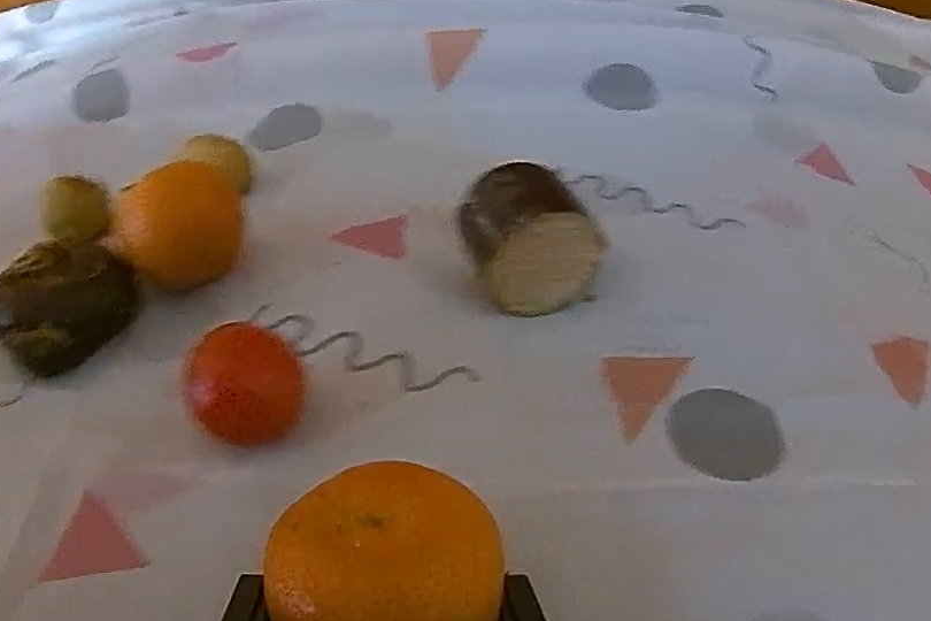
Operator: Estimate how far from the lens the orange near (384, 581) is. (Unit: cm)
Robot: 10.0 centimeters
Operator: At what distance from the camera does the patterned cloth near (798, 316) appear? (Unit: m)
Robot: 0.177 meters
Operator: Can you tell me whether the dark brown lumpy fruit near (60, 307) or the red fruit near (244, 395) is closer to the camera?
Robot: the red fruit
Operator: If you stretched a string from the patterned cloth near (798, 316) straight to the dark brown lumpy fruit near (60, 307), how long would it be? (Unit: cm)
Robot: 20.7 centimeters
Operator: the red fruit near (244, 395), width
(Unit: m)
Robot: 0.028 meters
